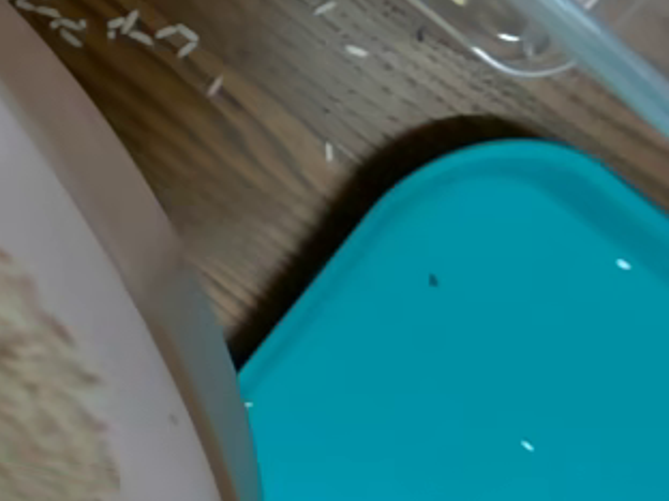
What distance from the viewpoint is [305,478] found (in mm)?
250

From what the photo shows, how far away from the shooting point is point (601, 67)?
208 mm

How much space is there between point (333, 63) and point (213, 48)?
0.109 feet

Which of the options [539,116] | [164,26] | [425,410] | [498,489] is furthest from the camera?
[498,489]

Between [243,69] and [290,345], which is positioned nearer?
[243,69]

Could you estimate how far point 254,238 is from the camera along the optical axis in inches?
8.43

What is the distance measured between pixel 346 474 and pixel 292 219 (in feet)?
0.329

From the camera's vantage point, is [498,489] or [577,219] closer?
[577,219]

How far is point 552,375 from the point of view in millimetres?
246

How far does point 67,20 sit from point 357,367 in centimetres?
13.6

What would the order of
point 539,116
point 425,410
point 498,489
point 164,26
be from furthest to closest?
point 498,489
point 425,410
point 539,116
point 164,26

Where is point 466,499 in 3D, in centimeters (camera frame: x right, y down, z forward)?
(5.0, 9.5, 26.5)

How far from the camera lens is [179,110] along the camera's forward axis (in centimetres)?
19.6

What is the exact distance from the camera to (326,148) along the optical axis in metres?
0.206

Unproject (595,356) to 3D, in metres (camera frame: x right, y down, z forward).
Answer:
(0.088, 0.037, 0.245)

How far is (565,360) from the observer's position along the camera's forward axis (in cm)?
24.4

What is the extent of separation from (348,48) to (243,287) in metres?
0.078

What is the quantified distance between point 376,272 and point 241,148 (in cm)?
5.6

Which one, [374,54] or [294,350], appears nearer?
[374,54]

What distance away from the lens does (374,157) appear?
210 millimetres

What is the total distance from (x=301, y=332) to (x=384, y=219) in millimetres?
46

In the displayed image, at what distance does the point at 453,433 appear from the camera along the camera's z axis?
25.0 cm

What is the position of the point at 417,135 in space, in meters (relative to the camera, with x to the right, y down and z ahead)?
(0.023, -0.033, 0.209)
